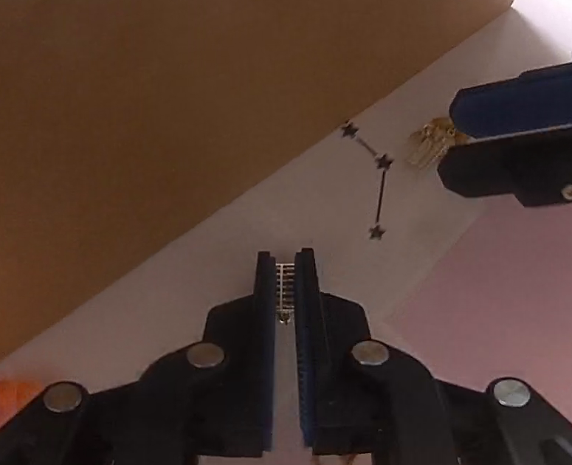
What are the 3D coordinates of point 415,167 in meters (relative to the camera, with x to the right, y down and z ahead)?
(0.044, -0.021, 0.149)

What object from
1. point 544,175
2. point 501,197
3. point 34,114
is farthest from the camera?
point 501,197

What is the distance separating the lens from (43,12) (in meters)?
0.06

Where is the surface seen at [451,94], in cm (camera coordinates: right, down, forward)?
(6.4, -5.1, 16.2)

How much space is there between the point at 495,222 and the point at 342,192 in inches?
2.07

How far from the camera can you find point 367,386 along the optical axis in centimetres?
7.8

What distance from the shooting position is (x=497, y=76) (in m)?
0.17

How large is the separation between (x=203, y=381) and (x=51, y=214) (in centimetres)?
5.0

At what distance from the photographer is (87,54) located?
6.7 centimetres

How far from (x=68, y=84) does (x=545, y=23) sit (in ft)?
0.70

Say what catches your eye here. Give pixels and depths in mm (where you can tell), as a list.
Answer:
- cardboard box [167,45]: 77 mm
- small gold ladder-shaped earring [286,288]

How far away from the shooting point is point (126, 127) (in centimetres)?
8.8

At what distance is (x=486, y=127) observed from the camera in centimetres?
12.5

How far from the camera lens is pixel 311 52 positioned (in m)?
0.11

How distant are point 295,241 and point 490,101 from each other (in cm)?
7.3

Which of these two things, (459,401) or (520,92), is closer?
(459,401)

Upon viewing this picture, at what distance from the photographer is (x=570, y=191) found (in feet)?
0.31

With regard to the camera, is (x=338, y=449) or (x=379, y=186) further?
(x=379, y=186)
